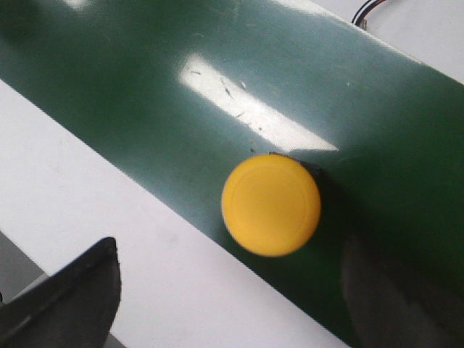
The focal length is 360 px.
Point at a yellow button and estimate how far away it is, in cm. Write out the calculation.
Pixel: (271, 199)
Edge pixels: (271, 154), (271, 256)
Size in the image = 256 - 154 = 102 px
Actual size ~ 3.8 cm
Depth = focal length * actual size / size in the image = 360 * 3.8 / 102 = 13.4 cm
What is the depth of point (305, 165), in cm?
20.5
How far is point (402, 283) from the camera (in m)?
0.083
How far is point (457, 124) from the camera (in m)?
0.186
